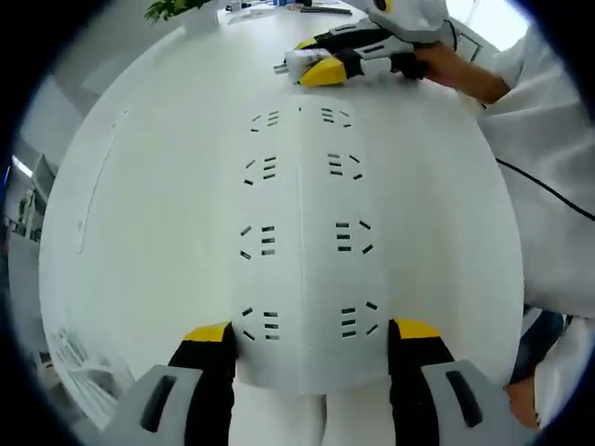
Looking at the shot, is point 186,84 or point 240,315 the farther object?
point 186,84

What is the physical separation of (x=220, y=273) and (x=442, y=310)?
171mm

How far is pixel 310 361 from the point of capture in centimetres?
8.2

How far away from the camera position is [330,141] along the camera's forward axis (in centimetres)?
11.5

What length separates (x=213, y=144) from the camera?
15.8 centimetres

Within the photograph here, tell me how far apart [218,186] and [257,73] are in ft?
0.576

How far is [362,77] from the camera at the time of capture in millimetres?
185

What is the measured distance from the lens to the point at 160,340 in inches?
4.48

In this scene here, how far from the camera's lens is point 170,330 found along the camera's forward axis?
11.7 centimetres

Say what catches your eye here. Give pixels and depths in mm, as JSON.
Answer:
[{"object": "strip", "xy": [302, 242], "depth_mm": 97}, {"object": "charger", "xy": [296, 64], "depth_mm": 150}]

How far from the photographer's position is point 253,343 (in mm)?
88

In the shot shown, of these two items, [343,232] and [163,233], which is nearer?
[343,232]

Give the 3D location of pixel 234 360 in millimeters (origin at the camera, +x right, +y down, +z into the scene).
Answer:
(-38, 69, 84)

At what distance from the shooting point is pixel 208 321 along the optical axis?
0.394 feet

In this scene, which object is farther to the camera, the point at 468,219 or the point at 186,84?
the point at 186,84

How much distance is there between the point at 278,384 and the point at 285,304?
0.046 metres

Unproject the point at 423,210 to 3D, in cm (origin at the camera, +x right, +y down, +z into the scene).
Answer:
(9.5, -1.8, 13.9)

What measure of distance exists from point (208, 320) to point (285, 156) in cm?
12.4
